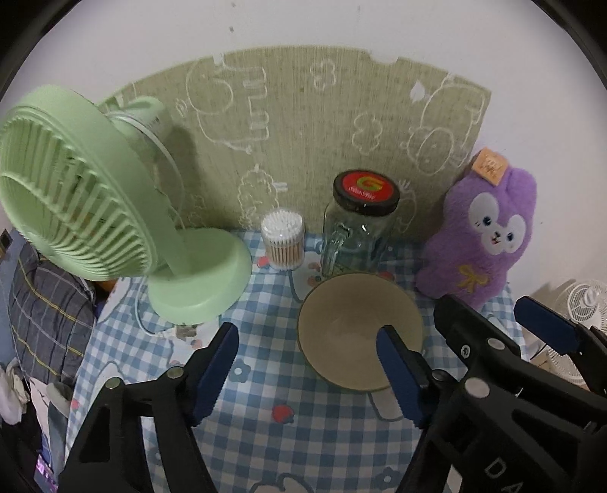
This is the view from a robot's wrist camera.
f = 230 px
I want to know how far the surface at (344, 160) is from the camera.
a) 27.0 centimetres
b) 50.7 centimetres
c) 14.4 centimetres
a
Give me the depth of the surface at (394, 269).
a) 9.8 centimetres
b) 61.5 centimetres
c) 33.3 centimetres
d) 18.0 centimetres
c
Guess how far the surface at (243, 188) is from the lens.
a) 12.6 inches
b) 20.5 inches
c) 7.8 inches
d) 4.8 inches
a
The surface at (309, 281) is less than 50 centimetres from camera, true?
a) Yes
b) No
a
